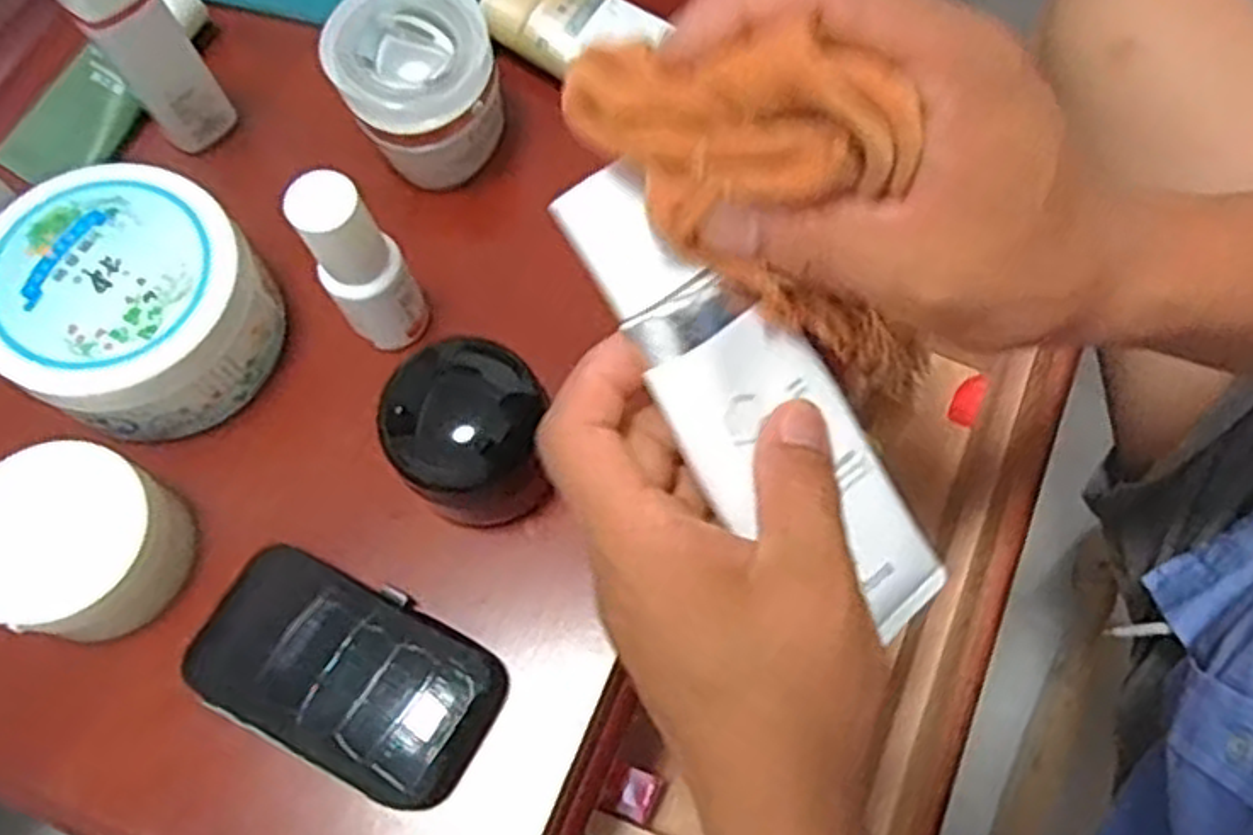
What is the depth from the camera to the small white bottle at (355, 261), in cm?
37.8
